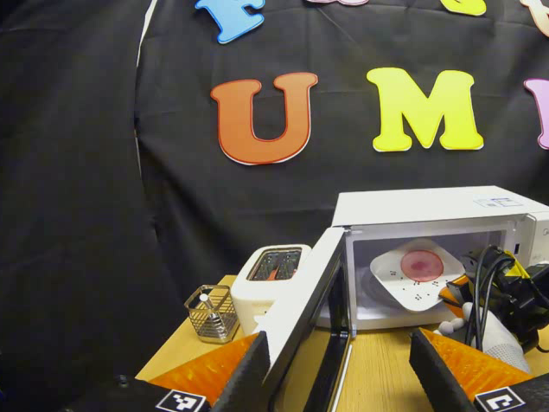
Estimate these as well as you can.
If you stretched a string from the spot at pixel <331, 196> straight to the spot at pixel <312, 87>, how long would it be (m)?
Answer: It's about 0.354 m.
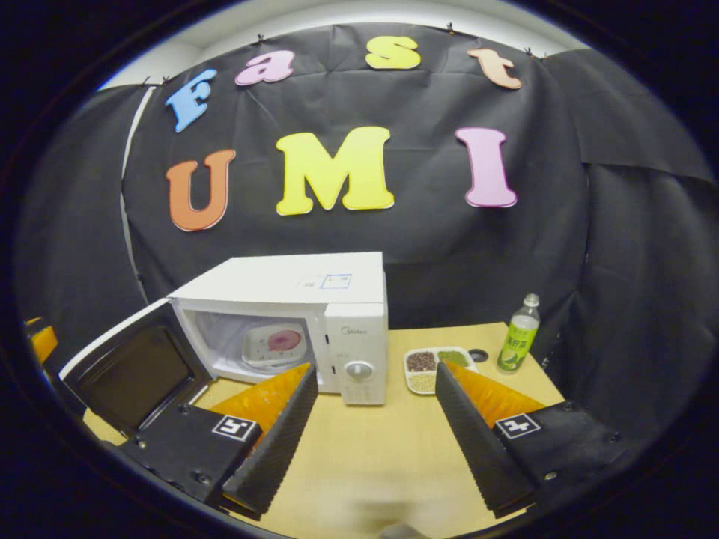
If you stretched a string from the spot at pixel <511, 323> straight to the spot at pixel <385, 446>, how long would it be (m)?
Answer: It's about 0.358 m.
